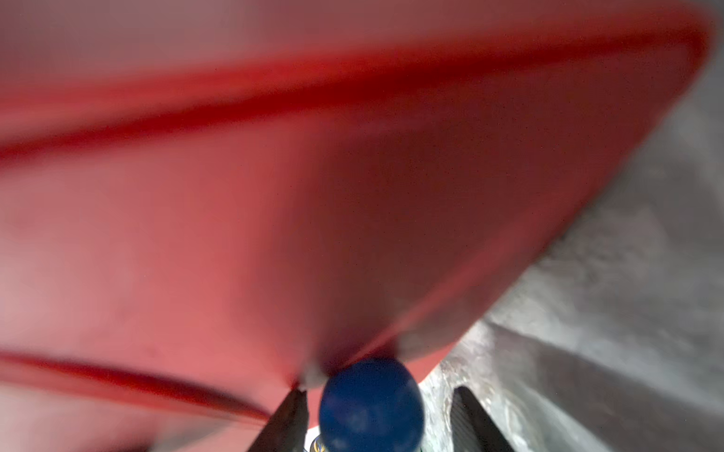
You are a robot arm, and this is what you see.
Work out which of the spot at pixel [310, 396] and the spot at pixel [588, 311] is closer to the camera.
the spot at pixel [588, 311]
